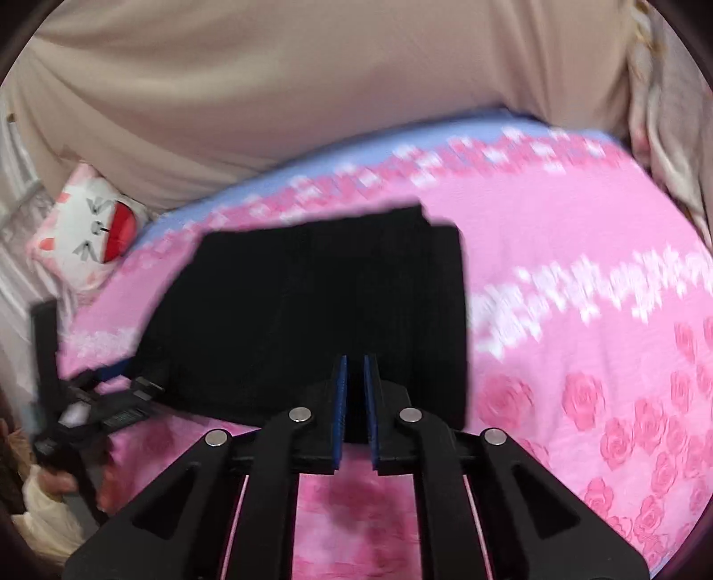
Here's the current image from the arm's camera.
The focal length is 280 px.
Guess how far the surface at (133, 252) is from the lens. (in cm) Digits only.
60.2

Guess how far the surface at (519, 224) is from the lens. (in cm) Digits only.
22.4

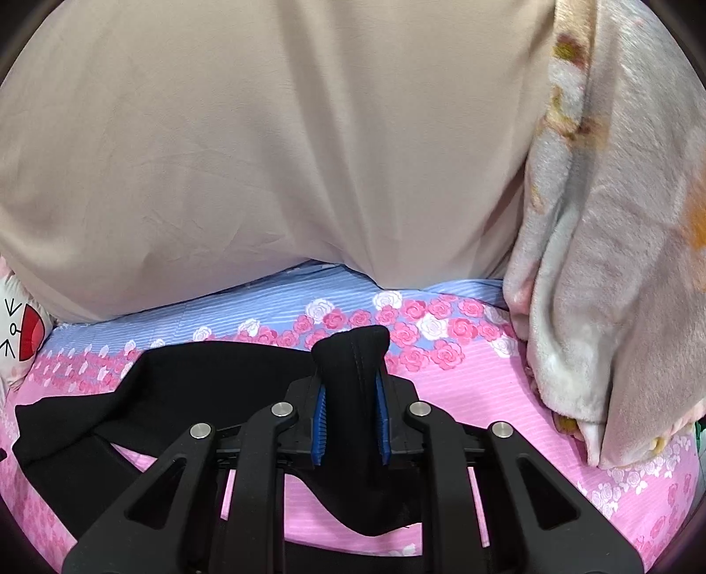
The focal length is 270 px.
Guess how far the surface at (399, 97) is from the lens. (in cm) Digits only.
17.7

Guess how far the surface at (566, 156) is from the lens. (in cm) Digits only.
14.1

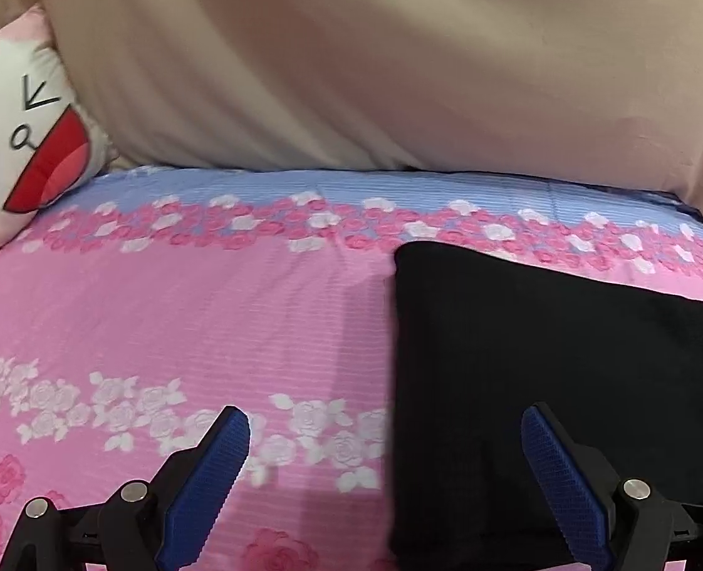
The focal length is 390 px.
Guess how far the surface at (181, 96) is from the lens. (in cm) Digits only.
44.2

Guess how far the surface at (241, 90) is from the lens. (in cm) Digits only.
43.2

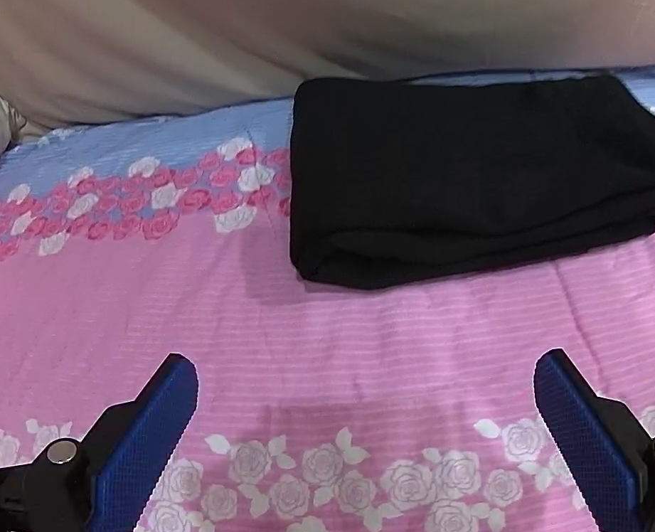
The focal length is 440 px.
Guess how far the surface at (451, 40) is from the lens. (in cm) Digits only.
35.4

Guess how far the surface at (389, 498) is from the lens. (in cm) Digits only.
19.2

